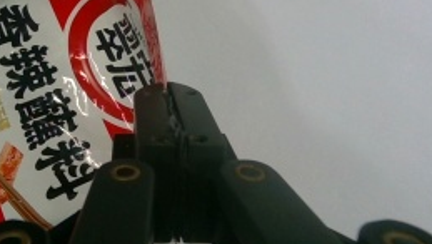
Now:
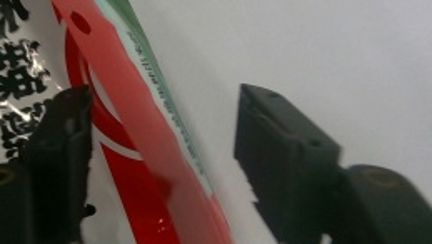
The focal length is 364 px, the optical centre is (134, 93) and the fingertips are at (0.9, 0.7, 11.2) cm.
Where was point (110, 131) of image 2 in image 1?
[111, 110]
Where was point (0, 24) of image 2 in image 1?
[16, 35]
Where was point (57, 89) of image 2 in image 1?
[64, 80]
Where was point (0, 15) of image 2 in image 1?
[16, 29]
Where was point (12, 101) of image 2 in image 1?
[28, 92]
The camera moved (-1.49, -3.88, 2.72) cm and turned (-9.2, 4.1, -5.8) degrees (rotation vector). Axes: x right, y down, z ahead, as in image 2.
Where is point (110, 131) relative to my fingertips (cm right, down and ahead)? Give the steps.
Match in image 1: (111, 110)
Lens distortion: small
With the camera's turn undone = (111, 110) rotated by (9.2, -4.1, 5.8) degrees = (86, 48)
Parallax in y = 48 - 131 = -83 px
Pixels from centre = 48 - 93 = -45 px
Depth = (focal length * move down - pixels from centre * move ahead) / parallax = (364 * (-3.88) - (-45) * 2.72) / (-83) = (-1412.32 - (-122.4)) / (-83) = -1289.92 / (-83) = 15.5 cm
Right of the camera = (x - centre x) * depth / focal length = (110 - 134) * 15.5 / 364 = -1.0 cm
Down from the camera = (y - centre y) * depth / focal length = (131 - 93) * 15.5 / 364 = 1.6 cm
From the fingertips = (right, down, depth) - fingertips = (-1.0, 1.6, 15.5) - (0.9, 0.7, 11.2) = (-1.9, 0.9, 4.3) cm
If I closed now, would that point be between the fingertips? no
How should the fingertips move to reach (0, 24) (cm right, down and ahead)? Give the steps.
Match in image 1: (16, 35)
Lens distortion: small
With the camera's turn undone = (16, 35) rotated by (9.2, -4.1, 5.8) degrees = (-9, -44)
Parallax in y = -44 - 24 = -68 px
Pixels from centre = -44 - 93 = -137 px
Depth = (focal length * move down - pixels from centre * move ahead) / parallax = (364 * (-3.88) - (-137) * 2.72) / (-68) = (-1412.32 - (-372.64)) / (-68) = -1039.68 / (-68) = 15.3 cm
Right of the camera = (x - centre x) * depth / focal length = (0 - 134) * 15.3 / 364 = -5.6 cm
Down from the camera = (y - centre y) * depth / focal length = (24 - 93) * 15.3 / 364 = -2.9 cm
From the fingertips = (right, down, depth) - fingertips = (-5.6, -2.9, 15.3) - (0.9, 0.7, 11.2) = (-6.5, -3.6, 4.1) cm
If I closed now, would that point be between the fingertips? no
